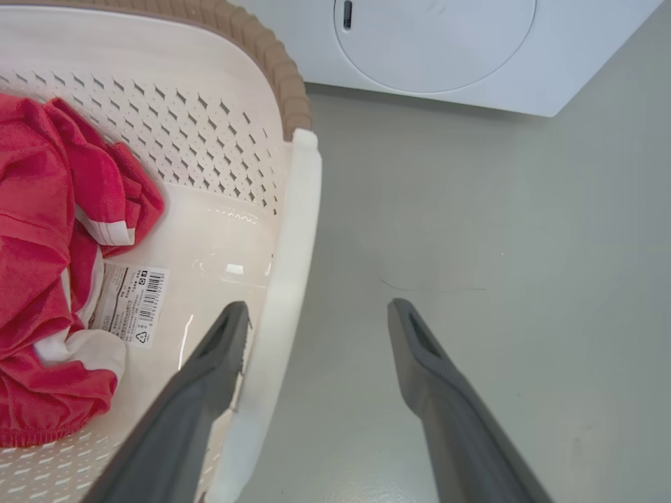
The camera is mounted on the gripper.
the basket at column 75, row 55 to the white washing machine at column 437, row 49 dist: 7.7 inches
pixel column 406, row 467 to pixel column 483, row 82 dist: 9.8 inches
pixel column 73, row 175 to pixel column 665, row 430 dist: 15.9 inches
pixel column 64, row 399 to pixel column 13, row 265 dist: 3.0 inches
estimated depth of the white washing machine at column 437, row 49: 8.1 inches
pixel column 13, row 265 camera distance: 6.4 inches
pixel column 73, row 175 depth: 7.6 inches
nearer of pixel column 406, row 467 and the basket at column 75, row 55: The basket at column 75, row 55
